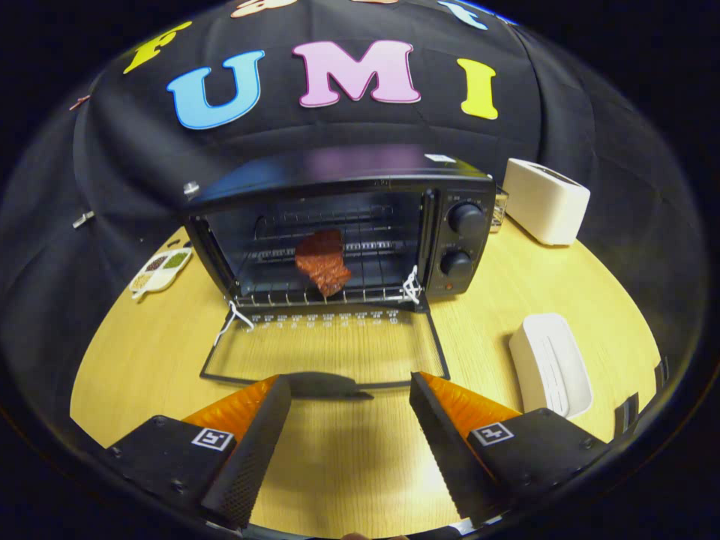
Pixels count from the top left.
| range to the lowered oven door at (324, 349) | 270mm |
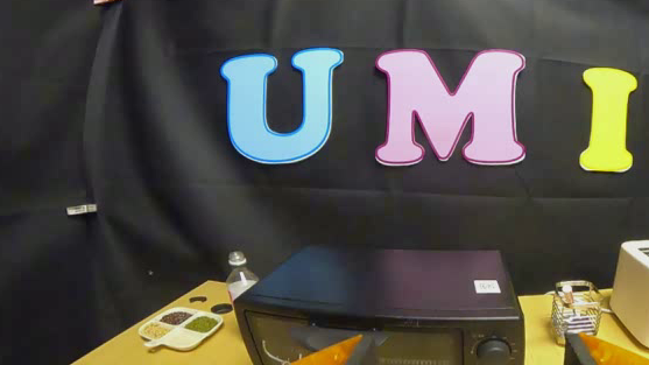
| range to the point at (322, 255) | 578mm |
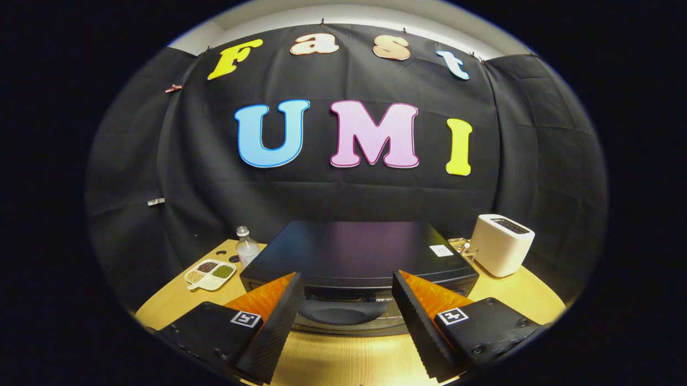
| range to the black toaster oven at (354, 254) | 251mm |
